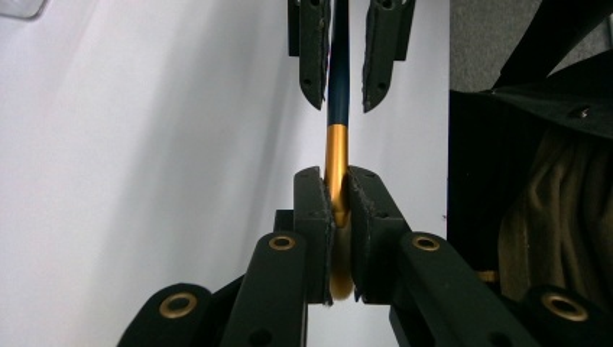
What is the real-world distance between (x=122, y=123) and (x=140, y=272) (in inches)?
3.93

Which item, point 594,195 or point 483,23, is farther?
point 483,23

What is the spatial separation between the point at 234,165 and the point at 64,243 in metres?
0.11

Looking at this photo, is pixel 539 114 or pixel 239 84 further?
pixel 539 114

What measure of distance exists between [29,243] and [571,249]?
0.39 meters

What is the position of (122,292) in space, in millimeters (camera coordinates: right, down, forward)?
(-109, 70, 184)

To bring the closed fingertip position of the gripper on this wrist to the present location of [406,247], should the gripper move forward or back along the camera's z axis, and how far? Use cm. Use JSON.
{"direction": "back", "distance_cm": 4.9}

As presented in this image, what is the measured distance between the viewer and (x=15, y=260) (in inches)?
7.40

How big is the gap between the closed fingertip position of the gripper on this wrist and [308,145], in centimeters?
10.0

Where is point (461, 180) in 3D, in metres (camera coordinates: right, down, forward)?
(0.158, 0.006, 0.319)

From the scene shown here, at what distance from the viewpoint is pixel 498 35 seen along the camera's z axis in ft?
3.11

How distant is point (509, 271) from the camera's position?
10.93 inches

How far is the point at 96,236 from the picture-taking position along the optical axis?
0.19m

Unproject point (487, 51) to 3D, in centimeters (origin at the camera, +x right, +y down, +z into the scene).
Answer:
(54.2, -36.6, 93.2)

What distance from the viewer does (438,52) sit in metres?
0.23

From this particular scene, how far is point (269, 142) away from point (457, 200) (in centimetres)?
21.3

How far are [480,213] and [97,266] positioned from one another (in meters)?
0.32

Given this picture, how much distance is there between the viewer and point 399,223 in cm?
7.0

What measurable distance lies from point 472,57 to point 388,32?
100.2 cm

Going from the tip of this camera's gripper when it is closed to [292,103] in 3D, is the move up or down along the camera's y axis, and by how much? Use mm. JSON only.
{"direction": "up", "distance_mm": 56}

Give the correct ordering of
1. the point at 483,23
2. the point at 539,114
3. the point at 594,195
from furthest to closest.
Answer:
1. the point at 483,23
2. the point at 539,114
3. the point at 594,195

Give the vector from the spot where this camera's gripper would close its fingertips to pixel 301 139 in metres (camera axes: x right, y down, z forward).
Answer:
(-0.013, -0.030, 0.098)

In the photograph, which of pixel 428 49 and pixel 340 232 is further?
pixel 428 49

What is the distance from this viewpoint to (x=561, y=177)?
0.910 ft

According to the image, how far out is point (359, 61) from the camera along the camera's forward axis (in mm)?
228

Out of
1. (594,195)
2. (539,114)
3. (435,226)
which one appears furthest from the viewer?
(539,114)

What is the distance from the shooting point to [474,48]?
93.3 cm
